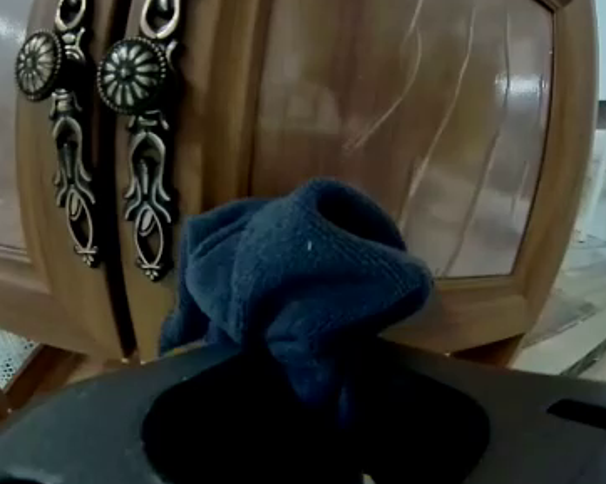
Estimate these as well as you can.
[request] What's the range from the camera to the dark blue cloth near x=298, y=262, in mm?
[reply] approximately 71 millimetres
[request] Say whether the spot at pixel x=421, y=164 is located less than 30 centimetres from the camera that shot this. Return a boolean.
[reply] true
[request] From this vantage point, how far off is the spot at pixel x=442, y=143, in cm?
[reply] approximately 10.3 centimetres
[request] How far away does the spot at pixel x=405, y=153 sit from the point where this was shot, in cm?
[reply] approximately 10.2 centimetres
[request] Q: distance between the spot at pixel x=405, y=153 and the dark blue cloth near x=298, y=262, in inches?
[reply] approximately 2.8 inches
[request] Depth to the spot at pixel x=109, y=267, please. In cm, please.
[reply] approximately 9.1 centimetres
